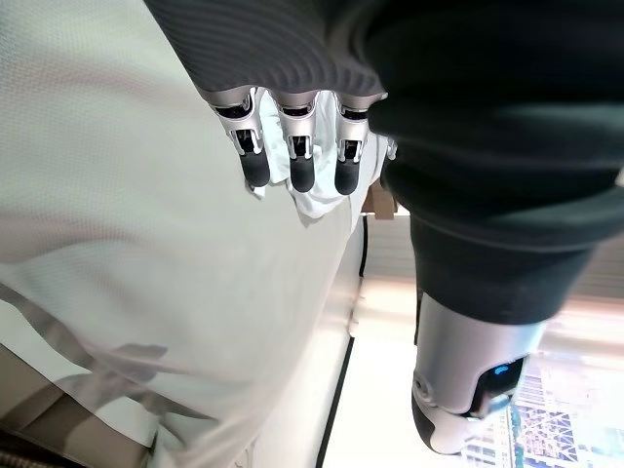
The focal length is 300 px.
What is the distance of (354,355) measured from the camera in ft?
8.185

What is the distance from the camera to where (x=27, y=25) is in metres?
0.185

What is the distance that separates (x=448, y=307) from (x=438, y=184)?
0.026 m

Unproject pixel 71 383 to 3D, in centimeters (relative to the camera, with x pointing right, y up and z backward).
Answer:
(-31.4, -16.2, -38.4)

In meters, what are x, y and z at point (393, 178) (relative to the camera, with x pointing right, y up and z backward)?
(0.015, 0.016, -0.067)

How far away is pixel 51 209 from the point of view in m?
0.239

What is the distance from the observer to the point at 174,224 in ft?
0.992

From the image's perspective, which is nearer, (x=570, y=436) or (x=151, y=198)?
(x=151, y=198)

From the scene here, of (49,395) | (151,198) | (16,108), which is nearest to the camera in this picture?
(16,108)

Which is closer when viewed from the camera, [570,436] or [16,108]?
[16,108]

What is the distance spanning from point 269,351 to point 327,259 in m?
0.234

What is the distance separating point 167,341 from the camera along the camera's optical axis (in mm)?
368

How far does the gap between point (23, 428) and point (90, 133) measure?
15.45 inches

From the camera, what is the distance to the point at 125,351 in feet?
1.188

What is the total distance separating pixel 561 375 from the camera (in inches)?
67.53

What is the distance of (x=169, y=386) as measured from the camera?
1.416ft

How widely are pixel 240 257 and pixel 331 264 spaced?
1.074ft

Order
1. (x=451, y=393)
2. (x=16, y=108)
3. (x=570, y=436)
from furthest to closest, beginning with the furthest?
(x=570, y=436), (x=16, y=108), (x=451, y=393)

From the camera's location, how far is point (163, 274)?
1.039 feet

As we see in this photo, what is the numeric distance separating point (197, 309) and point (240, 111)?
29.8cm

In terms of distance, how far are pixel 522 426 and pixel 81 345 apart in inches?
78.70

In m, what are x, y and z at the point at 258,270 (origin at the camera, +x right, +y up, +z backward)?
(-0.088, -0.023, -0.426)

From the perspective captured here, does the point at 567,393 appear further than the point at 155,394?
Yes
